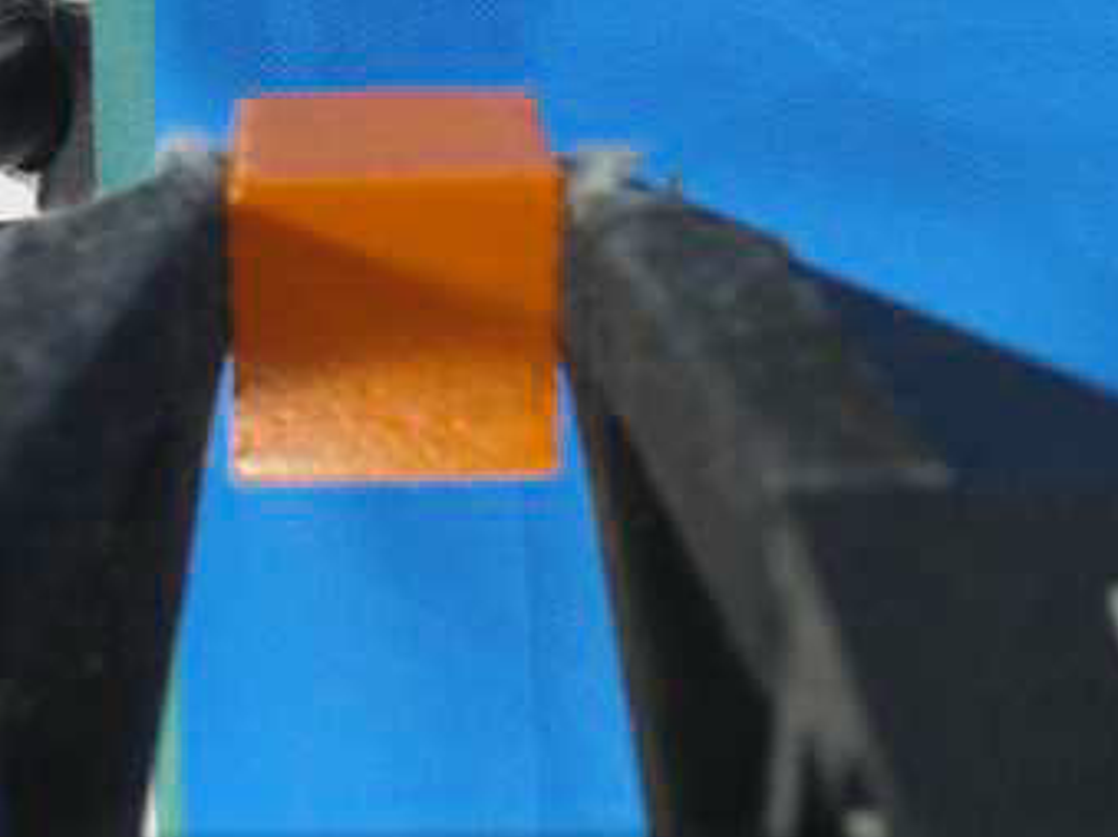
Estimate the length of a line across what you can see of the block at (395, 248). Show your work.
Actual span ≈ 3.0 cm
Endpoints: (395, 90), (395, 482)
Span in the image = 482 - 90 = 392 px
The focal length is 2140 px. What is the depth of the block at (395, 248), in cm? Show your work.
Distance = focal length · actual span / span in the image = 2140 · 3.0 / 392 = 16.4 cm
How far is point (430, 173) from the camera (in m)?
0.15
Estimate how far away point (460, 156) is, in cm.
15.5
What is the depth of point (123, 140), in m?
0.35
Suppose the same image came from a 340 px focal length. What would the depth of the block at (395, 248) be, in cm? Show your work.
Distance = focal length · actual span / span in the image = 340 · 3.0 / 392 = 2.6 cm
